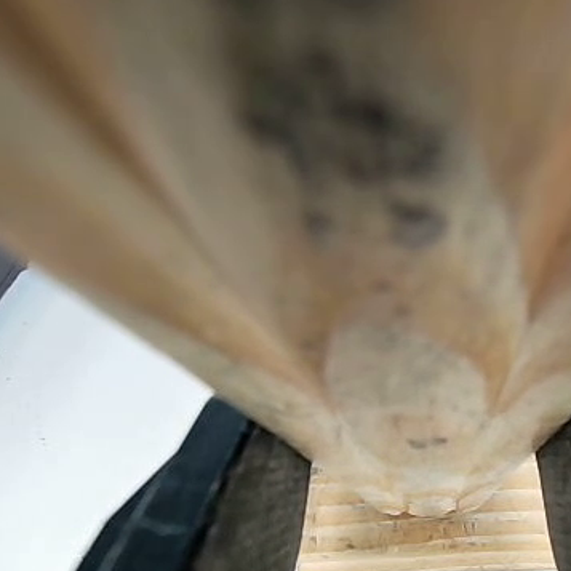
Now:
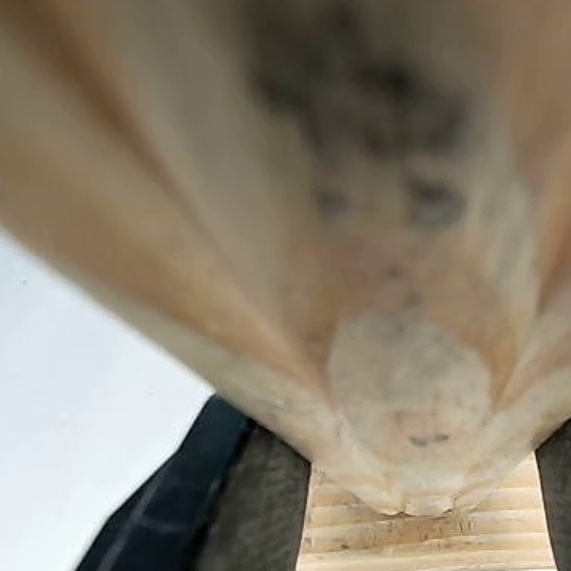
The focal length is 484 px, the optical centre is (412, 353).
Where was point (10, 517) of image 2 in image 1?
[120, 441]
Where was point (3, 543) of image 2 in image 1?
[113, 462]
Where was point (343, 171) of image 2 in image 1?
moved
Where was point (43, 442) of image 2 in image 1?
[152, 380]
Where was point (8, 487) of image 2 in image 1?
[120, 415]
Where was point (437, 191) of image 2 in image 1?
moved
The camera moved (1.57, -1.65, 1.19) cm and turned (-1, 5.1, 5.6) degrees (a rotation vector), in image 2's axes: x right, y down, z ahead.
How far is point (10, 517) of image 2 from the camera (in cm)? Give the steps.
In image 1: (120, 441)
Lens distortion: small
Without the rotation = (120, 441) rotated by (1, -5.1, -5.6) degrees = (69, 469)
Shift in x = 69 - 10 = 59 px
Pixels from centre = 69 - 412 = -343 px
Depth = (focal length · move right - pixels from centre · move ahead) / shift = (484 · 1.57 - (-343) · 1.19) / 59 = (759.88 - (-408.17)) / 59 = 1168.05 / 59 = 19.8 cm
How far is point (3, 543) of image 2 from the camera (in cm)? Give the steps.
In image 1: (113, 462)
Lens distortion: small
Without the rotation = (113, 462) rotated by (1, -5.1, -5.6) degrees = (64, 492)
Shift in x = 64 - 3 = 61 px
Pixels from centre = 64 - 412 = -348 px
Depth = (focal length · move right - pixels from centre · move ahead) / shift = (484 · 1.57 - (-348) · 1.19) / 61 = (759.88 - (-414.12)) / 61 = 1174 / 61 = 19.2 cm
